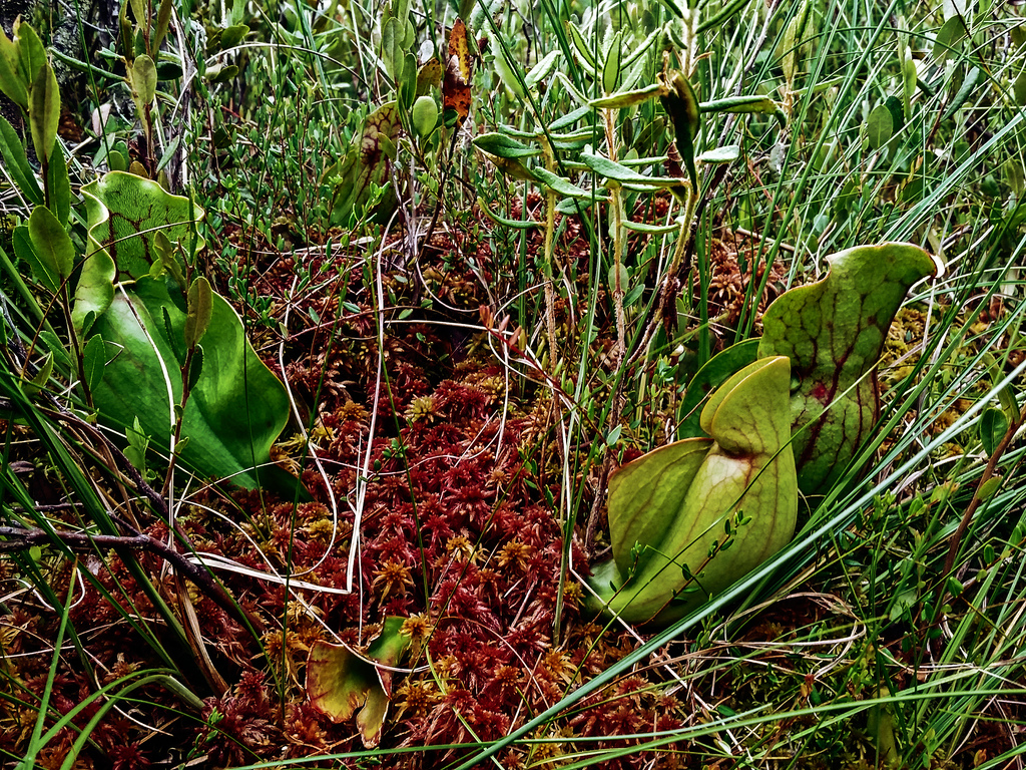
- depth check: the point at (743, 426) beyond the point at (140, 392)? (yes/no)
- No.
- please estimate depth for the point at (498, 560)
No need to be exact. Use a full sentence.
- As far as I can tell, the point at (498, 560) is 372mm from the camera.
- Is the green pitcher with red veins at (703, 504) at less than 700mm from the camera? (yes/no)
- Yes.
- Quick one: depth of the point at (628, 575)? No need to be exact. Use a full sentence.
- In camera coordinates, the point at (628, 575) has a depth of 344mm.
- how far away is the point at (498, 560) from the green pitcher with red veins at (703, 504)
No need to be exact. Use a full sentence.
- In the real scene, the green pitcher with red veins at (703, 504) and the point at (498, 560) are separated by 95mm, point to point.
